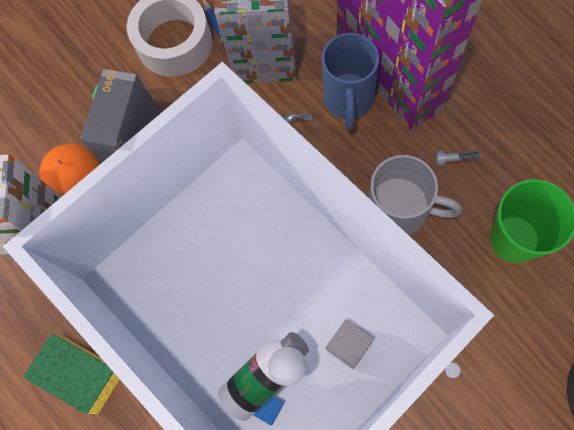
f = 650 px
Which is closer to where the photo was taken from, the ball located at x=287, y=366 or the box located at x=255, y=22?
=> ball
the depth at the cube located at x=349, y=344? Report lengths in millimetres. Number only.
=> 757
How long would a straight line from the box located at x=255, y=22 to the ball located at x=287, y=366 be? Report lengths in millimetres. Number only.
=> 399
